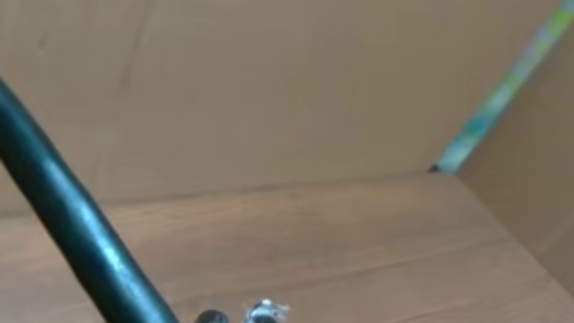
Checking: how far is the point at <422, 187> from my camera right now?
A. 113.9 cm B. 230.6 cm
A
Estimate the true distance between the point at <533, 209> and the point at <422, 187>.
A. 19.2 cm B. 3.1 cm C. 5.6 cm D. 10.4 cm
A
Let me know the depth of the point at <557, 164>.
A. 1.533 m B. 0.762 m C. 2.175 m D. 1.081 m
D
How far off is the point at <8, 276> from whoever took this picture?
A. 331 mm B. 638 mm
B
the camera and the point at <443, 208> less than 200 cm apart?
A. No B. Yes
B
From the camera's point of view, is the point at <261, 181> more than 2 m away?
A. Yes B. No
B
